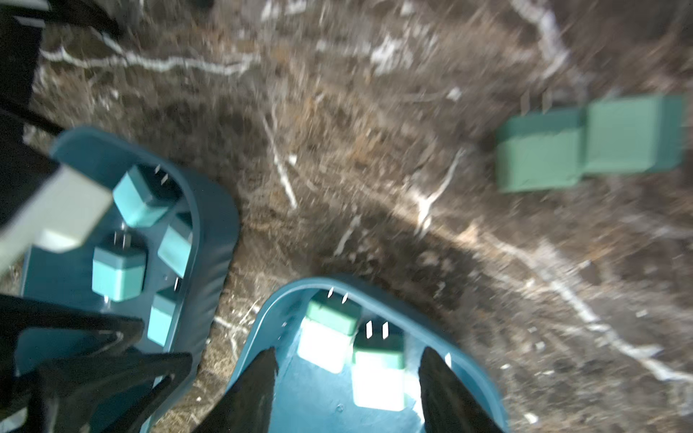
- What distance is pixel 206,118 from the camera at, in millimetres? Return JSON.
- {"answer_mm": 241}
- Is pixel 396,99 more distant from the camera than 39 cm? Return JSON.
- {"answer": false}
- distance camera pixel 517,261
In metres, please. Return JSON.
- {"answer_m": 0.185}
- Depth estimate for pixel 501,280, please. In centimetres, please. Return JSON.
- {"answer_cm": 18.9}
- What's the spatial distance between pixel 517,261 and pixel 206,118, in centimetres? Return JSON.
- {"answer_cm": 30.1}
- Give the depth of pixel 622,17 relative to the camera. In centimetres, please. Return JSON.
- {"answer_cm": 16.5}
